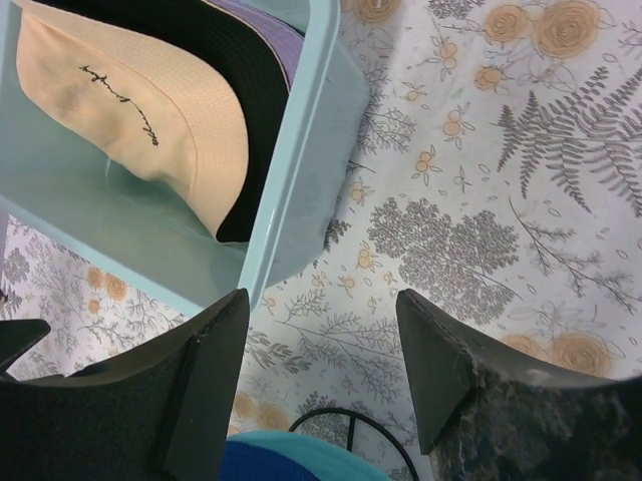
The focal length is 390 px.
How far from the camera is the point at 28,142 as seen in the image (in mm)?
360

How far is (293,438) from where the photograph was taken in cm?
26.5

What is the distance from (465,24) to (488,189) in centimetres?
12.9

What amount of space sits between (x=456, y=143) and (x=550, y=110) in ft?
0.22

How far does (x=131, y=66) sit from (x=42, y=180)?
147 mm

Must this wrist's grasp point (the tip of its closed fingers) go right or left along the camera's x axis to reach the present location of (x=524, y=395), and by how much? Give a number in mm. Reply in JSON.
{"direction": "right", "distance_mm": 29}

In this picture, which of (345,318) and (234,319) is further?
(345,318)

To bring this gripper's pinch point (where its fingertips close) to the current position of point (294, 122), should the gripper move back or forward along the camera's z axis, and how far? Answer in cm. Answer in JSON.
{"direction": "forward", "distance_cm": 6.0}

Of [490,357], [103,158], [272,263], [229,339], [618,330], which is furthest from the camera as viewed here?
[103,158]

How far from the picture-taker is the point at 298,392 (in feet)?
1.29

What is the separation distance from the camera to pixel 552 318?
29.3cm

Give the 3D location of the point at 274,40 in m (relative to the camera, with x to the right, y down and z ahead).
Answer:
(-0.038, -0.155, 0.295)

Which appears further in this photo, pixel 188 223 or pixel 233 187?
pixel 188 223

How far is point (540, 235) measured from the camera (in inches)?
11.50

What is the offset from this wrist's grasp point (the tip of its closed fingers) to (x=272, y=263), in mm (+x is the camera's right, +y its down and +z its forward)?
(-31, -8, 92)

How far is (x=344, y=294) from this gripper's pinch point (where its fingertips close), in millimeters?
216

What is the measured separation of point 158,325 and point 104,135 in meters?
0.22

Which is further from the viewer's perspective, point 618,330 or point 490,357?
point 618,330

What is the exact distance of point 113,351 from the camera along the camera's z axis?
506mm

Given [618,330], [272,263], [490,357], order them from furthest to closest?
[618,330], [272,263], [490,357]

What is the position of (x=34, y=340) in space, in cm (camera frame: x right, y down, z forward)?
(-22.1, 7.3, 29.6)

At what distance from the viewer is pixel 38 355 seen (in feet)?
1.90

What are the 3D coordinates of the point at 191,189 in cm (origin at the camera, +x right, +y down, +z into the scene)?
(-12.9, -5.3, 38.0)

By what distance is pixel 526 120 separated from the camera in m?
0.29

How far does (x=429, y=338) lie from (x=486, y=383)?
0.04 meters

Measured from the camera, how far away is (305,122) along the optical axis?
0.695 ft
